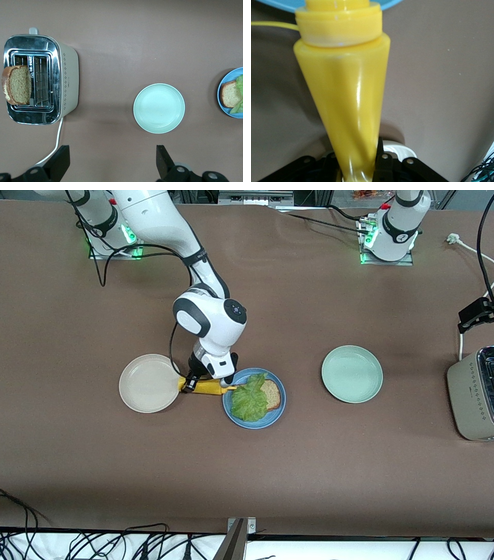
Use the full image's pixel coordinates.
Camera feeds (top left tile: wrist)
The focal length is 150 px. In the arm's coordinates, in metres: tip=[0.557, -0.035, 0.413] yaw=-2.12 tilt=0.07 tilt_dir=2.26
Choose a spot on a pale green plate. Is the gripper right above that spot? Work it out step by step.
Pale green plate: pixel (159, 107)
Going straight down, the gripper lands at: (122, 92)
Gap right in the picture ≈ 0.145 m
Gap up in the picture ≈ -0.064 m
Picture right, in the arm's axes = (cos(yaw), sin(yaw)) = (cos(-2.12), sin(-2.12)) = (-0.522, -0.853)
Picture up, in the arm's axes = (-sin(yaw), cos(yaw)) = (0.853, -0.522)
Move = gap right × picture right + gap up × picture up = 0.145 × (-0.522, -0.853) + (-0.064) × (0.853, -0.522) = (-0.130, -0.090) m
New position = tip + move = (0.557, -0.035) + (-0.130, -0.090) = (0.427, -0.125) m
Length of the move = √((-0.130)² + (-0.090)²) = 0.158 m
Lined up (within 0.02 m)? 0.158 ≥ 0.02, so no
